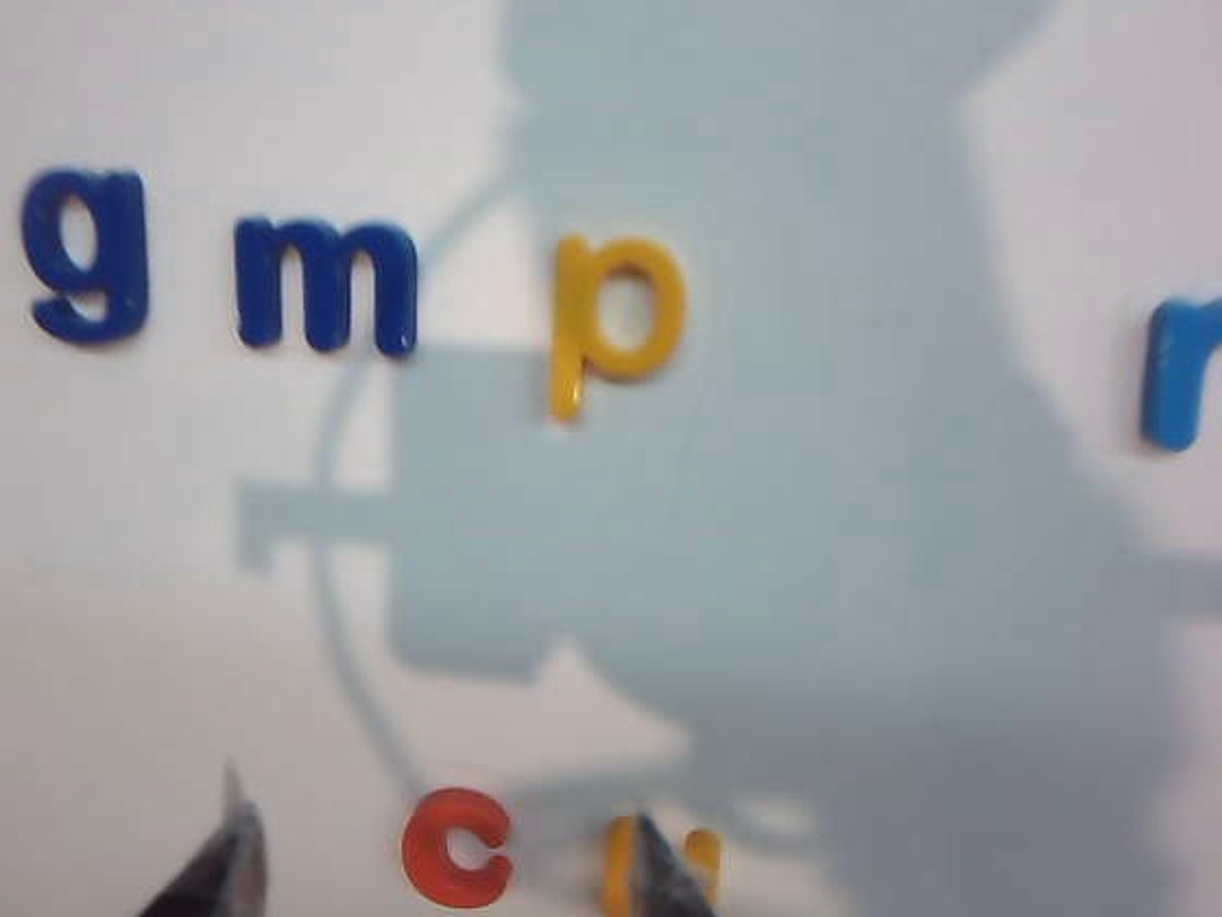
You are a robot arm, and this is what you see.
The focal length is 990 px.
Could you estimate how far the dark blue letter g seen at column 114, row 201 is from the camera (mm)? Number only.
184
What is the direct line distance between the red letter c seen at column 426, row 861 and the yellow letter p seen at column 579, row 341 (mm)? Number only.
111
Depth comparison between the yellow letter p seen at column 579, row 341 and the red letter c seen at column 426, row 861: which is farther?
red letter c
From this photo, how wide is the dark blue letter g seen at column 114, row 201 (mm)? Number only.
23
